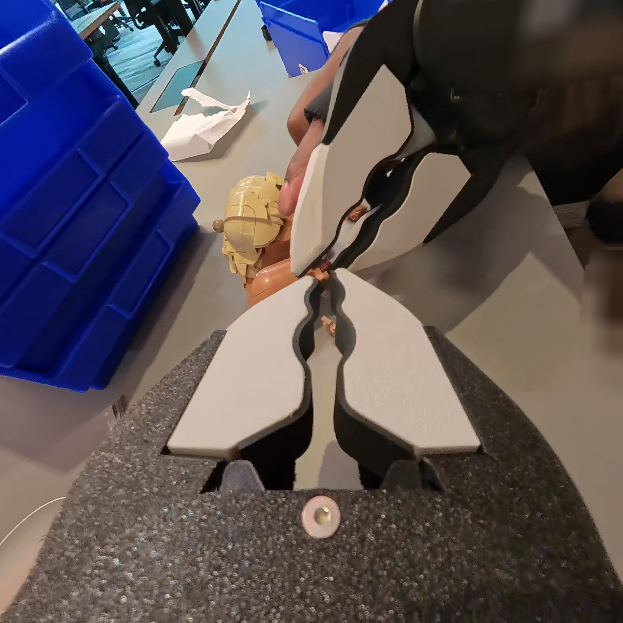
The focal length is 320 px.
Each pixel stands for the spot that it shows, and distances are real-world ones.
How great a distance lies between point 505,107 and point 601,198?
0.532ft

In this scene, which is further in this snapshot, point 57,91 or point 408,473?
point 57,91

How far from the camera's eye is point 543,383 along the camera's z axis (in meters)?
0.169

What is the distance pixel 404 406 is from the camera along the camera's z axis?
7.2 centimetres

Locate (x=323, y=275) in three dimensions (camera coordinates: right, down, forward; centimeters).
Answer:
(0.6, -1.6, 14.4)

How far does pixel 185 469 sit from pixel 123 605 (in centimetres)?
2.0

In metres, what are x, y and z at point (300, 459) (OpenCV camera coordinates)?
(-0.006, 0.088, 0.191)

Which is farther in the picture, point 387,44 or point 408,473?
point 387,44

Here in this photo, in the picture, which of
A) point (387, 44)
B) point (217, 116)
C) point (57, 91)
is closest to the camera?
point (387, 44)

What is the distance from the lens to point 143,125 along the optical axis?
0.260 metres

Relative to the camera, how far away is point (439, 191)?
0.482ft

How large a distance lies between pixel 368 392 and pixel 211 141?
1.396ft

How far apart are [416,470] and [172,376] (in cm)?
6.0

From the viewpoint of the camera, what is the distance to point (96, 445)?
0.238 m

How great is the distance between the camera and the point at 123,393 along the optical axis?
0.262 meters

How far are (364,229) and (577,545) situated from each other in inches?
5.09

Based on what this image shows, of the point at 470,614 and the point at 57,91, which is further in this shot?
the point at 57,91

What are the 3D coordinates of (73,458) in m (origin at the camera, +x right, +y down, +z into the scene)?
(-0.170, 0.105, 0.240)

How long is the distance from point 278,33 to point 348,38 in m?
0.574

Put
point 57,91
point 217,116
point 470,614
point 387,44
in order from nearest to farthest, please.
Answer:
point 470,614 → point 387,44 → point 57,91 → point 217,116

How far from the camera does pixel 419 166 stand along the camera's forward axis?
0.141 m

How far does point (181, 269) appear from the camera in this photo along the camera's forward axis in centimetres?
31.9

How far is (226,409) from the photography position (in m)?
0.073
